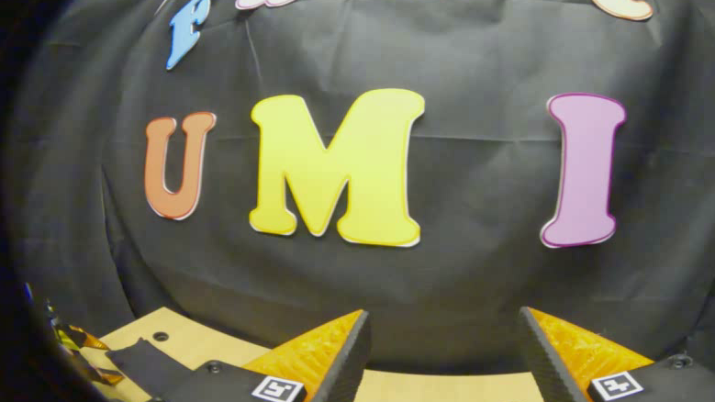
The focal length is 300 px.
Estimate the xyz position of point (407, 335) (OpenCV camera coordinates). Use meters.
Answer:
(0.122, 0.452, 0.783)

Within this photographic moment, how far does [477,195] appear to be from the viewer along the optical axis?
0.684m

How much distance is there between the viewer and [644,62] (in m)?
0.463

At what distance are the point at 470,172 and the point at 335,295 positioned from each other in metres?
0.544

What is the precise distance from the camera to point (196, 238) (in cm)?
95.6

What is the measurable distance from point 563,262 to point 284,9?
1.299 meters

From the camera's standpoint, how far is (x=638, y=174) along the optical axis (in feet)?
1.726

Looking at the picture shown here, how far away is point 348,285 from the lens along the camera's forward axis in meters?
0.811

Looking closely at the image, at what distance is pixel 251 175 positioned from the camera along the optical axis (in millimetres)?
871

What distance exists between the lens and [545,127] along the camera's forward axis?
61.0cm

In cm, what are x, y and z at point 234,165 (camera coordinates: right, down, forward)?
(-40.5, -12.1, 89.1)

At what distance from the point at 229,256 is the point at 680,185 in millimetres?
1473

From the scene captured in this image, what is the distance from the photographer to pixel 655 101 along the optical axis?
1.556 ft

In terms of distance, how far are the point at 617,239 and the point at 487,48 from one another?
2.360ft

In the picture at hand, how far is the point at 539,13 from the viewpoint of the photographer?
0.572 metres

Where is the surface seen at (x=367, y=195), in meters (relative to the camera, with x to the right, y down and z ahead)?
(0.026, -0.015, 0.773)

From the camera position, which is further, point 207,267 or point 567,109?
point 207,267

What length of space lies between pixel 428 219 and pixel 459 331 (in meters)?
0.389

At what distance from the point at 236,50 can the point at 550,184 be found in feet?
3.753

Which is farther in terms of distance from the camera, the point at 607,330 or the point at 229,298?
the point at 229,298

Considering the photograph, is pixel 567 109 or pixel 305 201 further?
pixel 305 201
